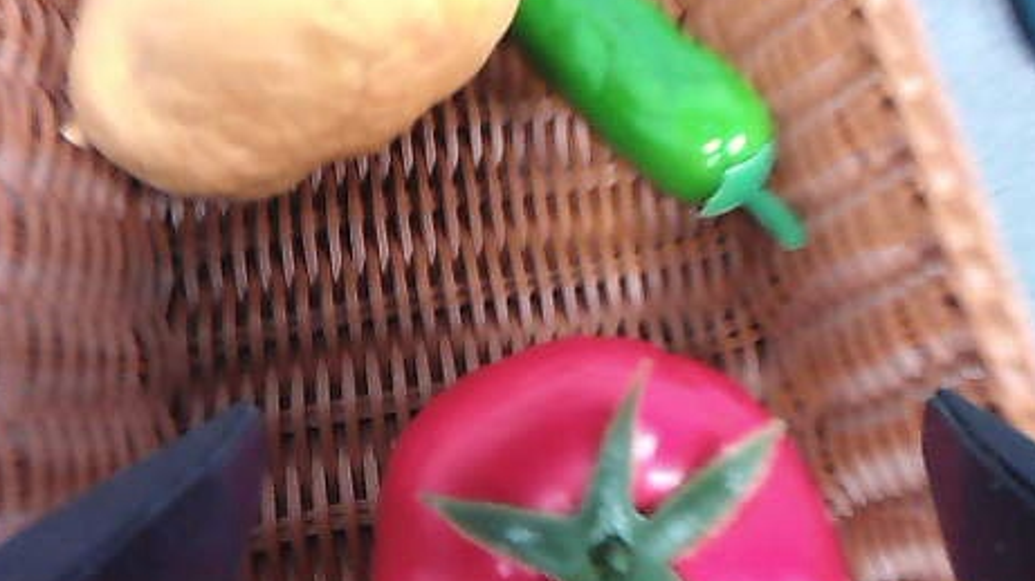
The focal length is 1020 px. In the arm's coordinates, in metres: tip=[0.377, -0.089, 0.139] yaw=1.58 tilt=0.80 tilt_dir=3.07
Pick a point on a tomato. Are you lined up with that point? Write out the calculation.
Tomato: pixel (616, 561)
Going straight down, the gripper lands at: (586, 473)
Error right in the picture ~ 0.005 m
Error up in the picture ~ -0.013 m
Picture right, in the arm's axes = (cos(yaw), sin(yaw)) = (cos(1.58), sin(1.58)) = (-0.009, 1.000)
Picture up, in the arm's axes = (-sin(yaw), cos(yaw)) = (-1.000, -0.009)
Move = error right * picture right + error up * picture up = 0.005 * (-0.009, 1.000) + (-0.013) * (-1.000, -0.009) = (0.013, 0.005) m
Goal = tip + move = (0.377, -0.089) + (0.013, 0.005) = (0.390, -0.084) m
Length of the move = sqrt(0.013**2 + 0.005**2) = 0.014 m
Lined up (within 0.02 m)? 0.014 < 0.02, so yes
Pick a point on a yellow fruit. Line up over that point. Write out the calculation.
Yellow fruit: pixel (292, 12)
Going straight down, the gripper lands at: (586, 473)
Error right in the picture ~ -0.054 m
Error up in the picture ~ 0.084 m
Picture right, in the arm's axes = (cos(yaw), sin(yaw)) = (cos(1.58), sin(1.58)) = (-0.009, 1.000)
Picture up, in the arm's axes = (-sin(yaw), cos(yaw)) = (-1.000, -0.009)
Move = error right * picture right + error up * picture up = -0.054 * (-0.009, 1.000) + 0.084 * (-1.000, -0.009) = (-0.084, -0.055) m
Goal = tip + move = (0.377, -0.089) + (-0.084, -0.055) = (0.293, -0.144) m
Length of the move = sqrt((-0.084)**2 + (-0.055)**2) = 0.100 m
Lined up to begin with (within 0.02 m)? 0.100 >= 0.02, so no
